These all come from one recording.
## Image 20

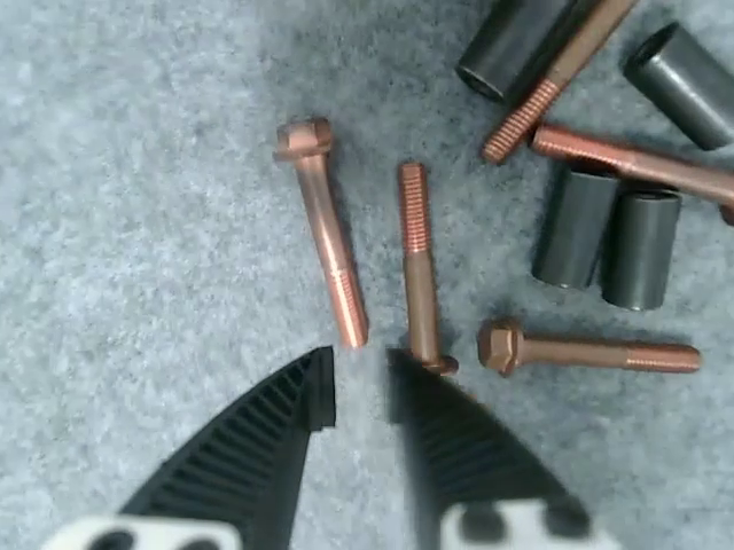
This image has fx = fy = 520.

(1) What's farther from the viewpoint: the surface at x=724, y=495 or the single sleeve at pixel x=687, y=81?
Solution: The surface at x=724, y=495.
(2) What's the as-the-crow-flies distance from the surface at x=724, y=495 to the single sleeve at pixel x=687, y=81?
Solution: About 16 centimeters.
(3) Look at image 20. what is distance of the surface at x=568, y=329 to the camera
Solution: About 18 centimeters.
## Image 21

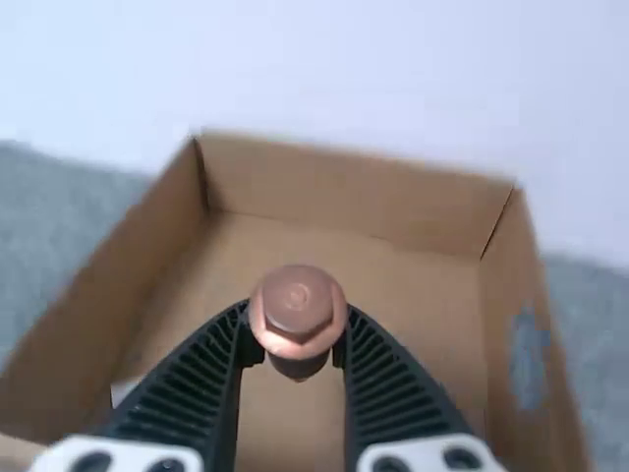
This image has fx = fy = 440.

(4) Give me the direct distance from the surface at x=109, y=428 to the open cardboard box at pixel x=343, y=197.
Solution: About 21 centimeters.
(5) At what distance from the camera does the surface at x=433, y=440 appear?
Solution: About 8 centimeters.
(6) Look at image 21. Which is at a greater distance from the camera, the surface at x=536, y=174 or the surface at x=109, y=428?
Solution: The surface at x=536, y=174.
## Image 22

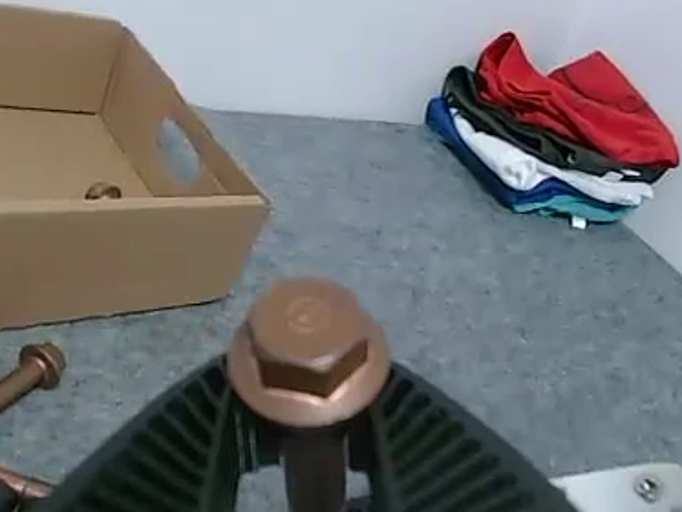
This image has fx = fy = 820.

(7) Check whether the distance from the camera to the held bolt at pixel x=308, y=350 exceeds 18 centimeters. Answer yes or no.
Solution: No.
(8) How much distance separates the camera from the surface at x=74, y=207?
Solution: About 34 centimeters.
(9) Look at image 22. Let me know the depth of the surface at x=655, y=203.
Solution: About 74 centimeters.
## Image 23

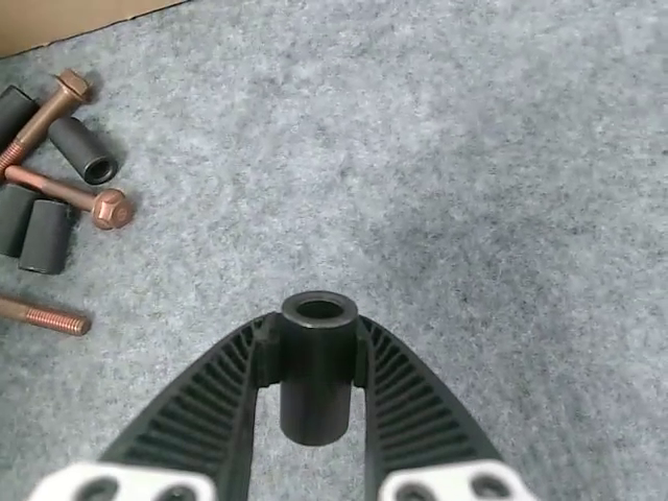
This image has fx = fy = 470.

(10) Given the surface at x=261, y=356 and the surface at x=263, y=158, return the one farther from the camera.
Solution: The surface at x=263, y=158.
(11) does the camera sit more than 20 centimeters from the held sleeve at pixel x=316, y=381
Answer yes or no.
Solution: No.
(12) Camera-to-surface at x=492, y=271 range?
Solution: About 21 centimeters.
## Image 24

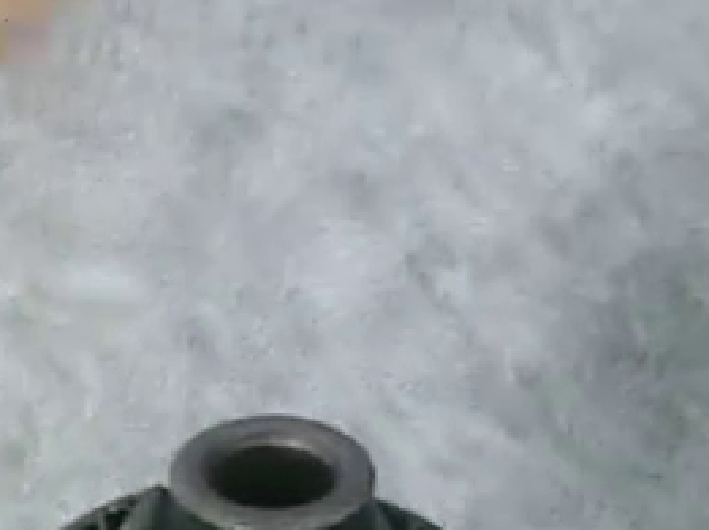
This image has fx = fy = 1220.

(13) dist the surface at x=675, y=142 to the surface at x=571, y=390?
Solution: About 6 centimeters.
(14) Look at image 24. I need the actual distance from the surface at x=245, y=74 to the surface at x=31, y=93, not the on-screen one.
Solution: About 6 centimeters.
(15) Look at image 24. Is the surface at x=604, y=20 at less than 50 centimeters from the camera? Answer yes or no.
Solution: Yes.
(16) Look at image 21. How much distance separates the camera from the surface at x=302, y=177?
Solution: About 27 centimeters.
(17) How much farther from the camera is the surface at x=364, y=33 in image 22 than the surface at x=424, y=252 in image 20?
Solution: 49 centimeters.
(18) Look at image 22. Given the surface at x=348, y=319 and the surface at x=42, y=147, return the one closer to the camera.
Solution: The surface at x=348, y=319.
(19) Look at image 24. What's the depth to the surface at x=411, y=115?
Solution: About 27 centimeters.
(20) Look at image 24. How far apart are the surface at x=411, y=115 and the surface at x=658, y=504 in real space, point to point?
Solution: About 10 centimeters.
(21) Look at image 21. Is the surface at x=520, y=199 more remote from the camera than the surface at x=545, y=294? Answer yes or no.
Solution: Yes.
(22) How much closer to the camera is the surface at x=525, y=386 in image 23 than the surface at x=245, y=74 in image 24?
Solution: 10 centimeters.
